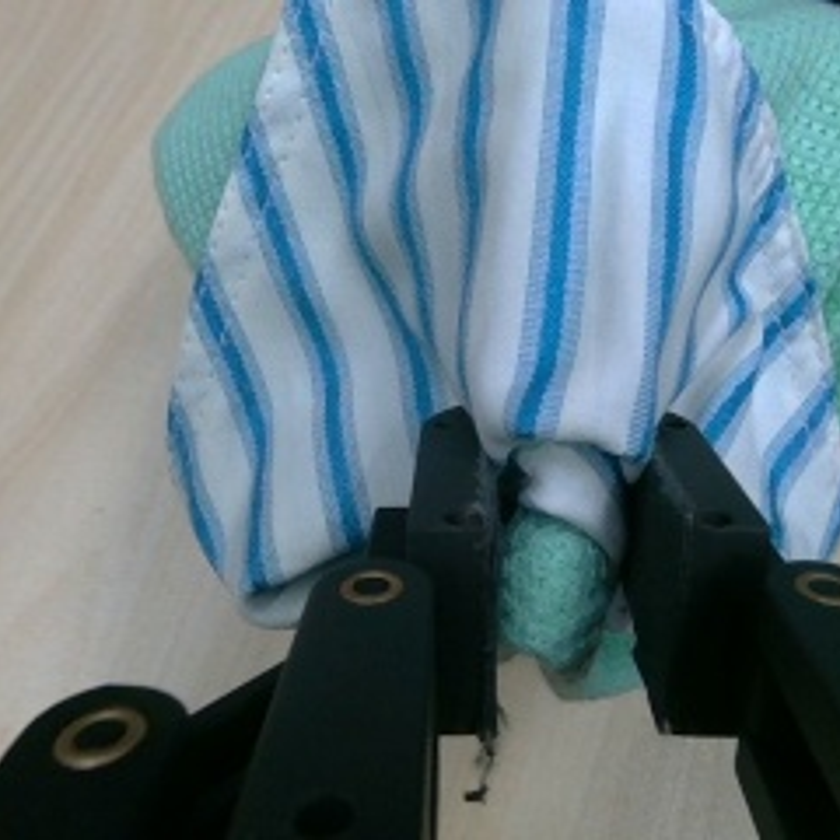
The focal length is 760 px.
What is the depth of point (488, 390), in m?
0.08
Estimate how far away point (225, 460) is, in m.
0.11
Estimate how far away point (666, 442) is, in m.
0.09
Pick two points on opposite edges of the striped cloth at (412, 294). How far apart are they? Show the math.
Physical size ≈ 8.3 cm
Edges: (191, 319), (803, 252)
Size in pixels = √((803 - 191)² + (319 - 252)²) = 616 px
